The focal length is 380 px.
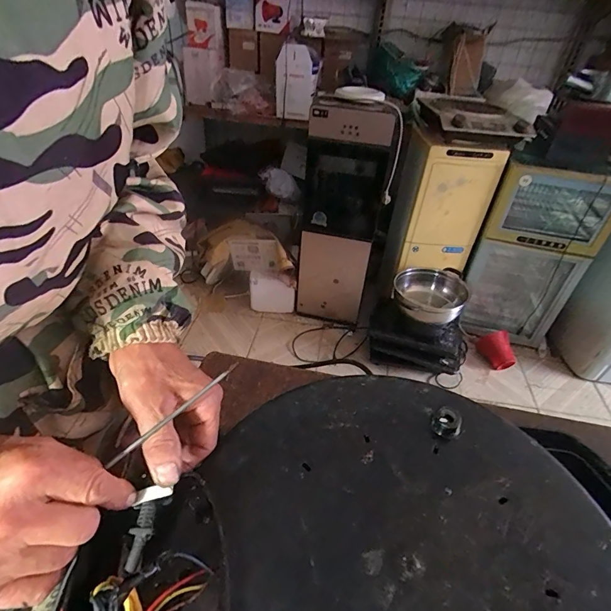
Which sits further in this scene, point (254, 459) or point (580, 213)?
point (580, 213)

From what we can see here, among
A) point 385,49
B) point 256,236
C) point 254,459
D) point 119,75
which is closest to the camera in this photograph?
point 119,75

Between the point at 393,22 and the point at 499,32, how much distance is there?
444 millimetres

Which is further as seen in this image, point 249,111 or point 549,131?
point 249,111

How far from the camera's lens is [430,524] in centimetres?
27.6

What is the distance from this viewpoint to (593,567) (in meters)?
0.26

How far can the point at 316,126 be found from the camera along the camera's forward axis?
3.970ft

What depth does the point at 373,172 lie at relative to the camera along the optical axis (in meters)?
1.24

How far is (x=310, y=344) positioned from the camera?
5.417ft

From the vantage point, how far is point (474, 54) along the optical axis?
3.994ft

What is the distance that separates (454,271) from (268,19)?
4.144 ft

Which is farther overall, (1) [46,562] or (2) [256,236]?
(2) [256,236]

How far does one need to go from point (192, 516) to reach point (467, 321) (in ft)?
5.08

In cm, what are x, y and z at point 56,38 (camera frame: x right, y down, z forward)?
(-11.4, -12.2, 17.2)

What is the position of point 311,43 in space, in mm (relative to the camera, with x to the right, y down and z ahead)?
(23, -1022, 1475)

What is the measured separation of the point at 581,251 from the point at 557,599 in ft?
4.16

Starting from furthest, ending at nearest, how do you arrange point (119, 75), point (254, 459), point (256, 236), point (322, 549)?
point (256, 236) → point (254, 459) → point (322, 549) → point (119, 75)

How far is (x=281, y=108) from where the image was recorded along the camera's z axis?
158.8 cm

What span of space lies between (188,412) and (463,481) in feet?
0.75

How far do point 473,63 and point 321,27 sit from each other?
60.8cm

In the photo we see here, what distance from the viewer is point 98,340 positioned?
304mm

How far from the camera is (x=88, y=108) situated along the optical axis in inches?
7.84

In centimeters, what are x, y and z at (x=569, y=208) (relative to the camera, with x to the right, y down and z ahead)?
(85.0, -31.2, 121.5)
